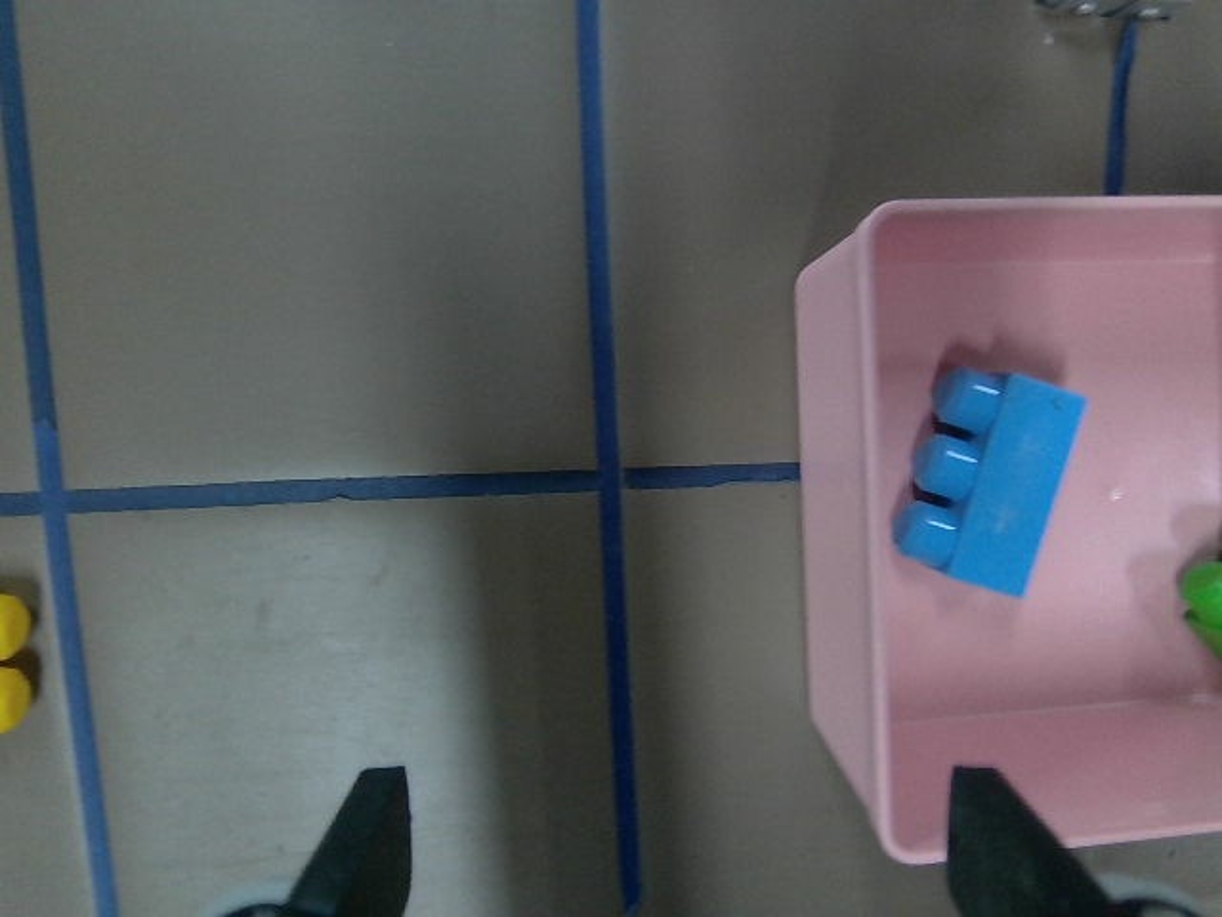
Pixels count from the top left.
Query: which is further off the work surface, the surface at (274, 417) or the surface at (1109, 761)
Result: surface at (1109, 761)
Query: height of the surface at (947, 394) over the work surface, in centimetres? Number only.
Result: 1.7
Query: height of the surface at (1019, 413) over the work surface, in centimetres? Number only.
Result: 3.1
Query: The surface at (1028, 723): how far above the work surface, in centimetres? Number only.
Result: 1.8
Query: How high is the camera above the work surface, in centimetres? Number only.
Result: 40.8
